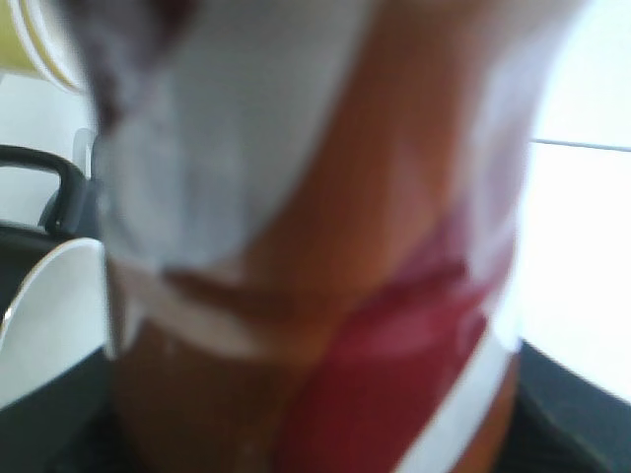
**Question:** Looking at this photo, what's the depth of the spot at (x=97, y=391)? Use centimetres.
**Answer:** 7 cm.

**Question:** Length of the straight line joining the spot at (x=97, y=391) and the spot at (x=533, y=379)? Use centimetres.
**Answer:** 7 cm.

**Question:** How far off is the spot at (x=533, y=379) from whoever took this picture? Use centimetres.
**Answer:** 8 cm.

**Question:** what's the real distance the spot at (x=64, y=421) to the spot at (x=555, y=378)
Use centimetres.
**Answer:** 7 cm.

